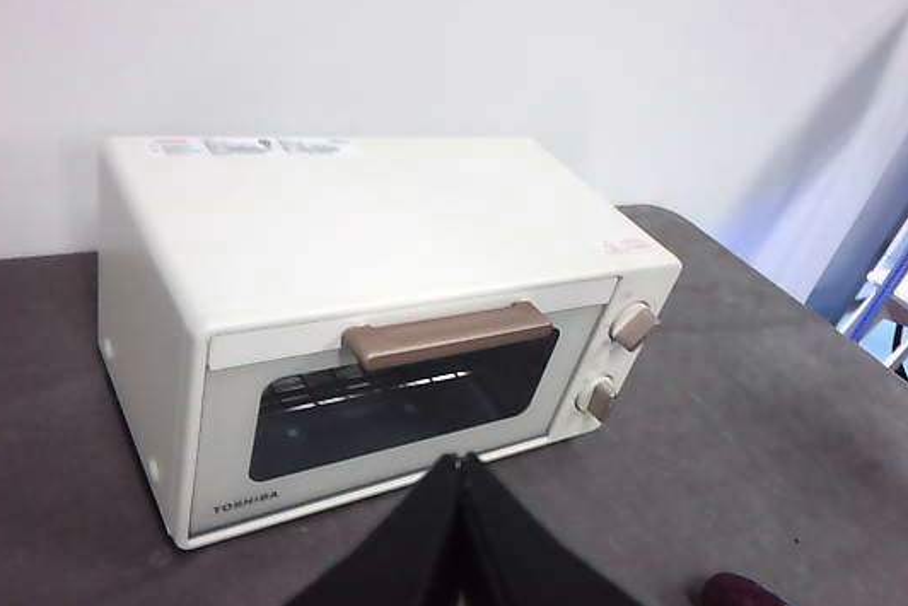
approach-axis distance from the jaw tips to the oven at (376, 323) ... 0.306 metres
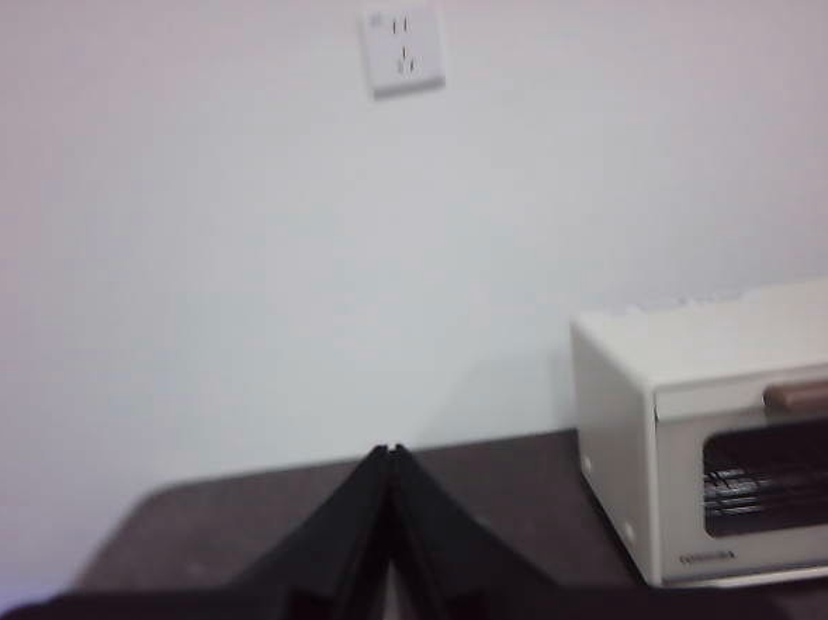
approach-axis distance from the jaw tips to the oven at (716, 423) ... 0.301 metres
